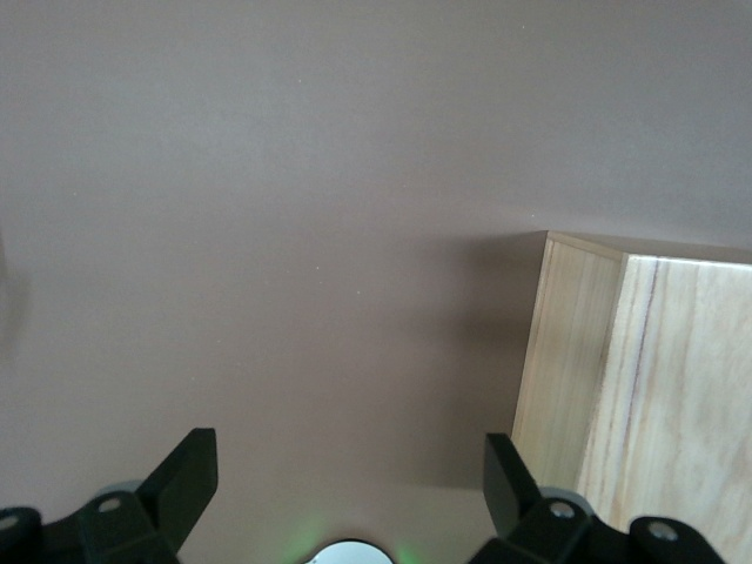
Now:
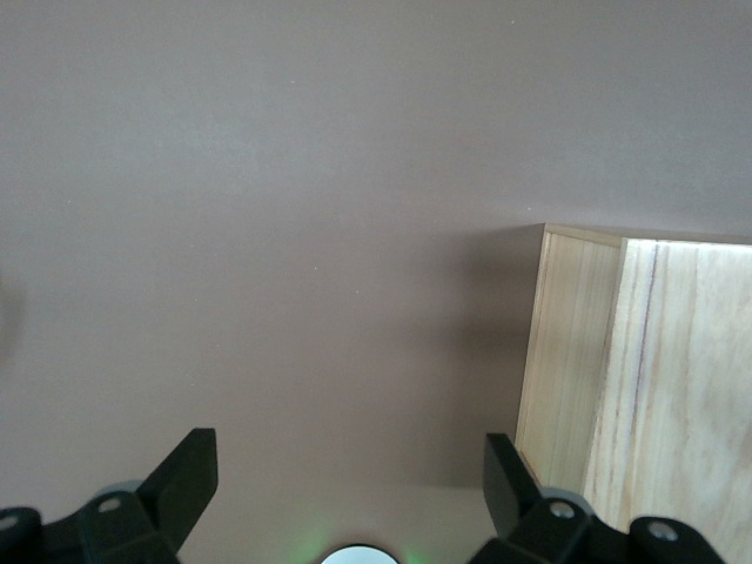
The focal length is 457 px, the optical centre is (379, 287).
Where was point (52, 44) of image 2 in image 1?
[60, 36]
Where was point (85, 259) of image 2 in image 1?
[89, 251]
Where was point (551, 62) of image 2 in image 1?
[561, 69]
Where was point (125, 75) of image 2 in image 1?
[132, 70]
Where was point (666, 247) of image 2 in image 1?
[667, 264]
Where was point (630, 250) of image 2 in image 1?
[630, 266]
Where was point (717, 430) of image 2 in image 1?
[709, 445]
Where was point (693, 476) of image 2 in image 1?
[684, 489]
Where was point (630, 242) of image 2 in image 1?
[631, 258]
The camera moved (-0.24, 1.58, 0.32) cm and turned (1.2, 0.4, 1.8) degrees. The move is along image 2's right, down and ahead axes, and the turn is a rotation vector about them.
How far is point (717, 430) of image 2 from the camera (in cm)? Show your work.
Same point in image 1: (709, 445)
Lens distortion: small
Without the rotation = (709, 445) rotated by (-1.2, -0.4, -1.8) degrees = (711, 445)
Shift in y = 445 - 430 = 15 px
Pixels from centre = 445 - 287 = 158 px
Depth = (focal length · move down - pixels from centre · move ahead) / shift = (457 · 1.58 - 158 · 0.32) / 15 = (722.06 - 50.56) / 15 = 671.5 / 15 = 44.8 cm
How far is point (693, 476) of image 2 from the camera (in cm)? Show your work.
Same point in image 1: (684, 489)
Lens distortion: small
Without the rotation = (684, 489) rotated by (-1.2, -0.4, -1.8) degrees = (689, 490)
Shift in y = 490 - 476 = 14 px
Pixels from centre = 490 - 287 = 203 px
Depth = (focal length · move down - pixels from centre · move ahead) / shift = (457 · 1.58 - 203 · 0.32) / 14 = (722.06 - 64.96) / 14 = 657.1 / 14 = 46.9 cm
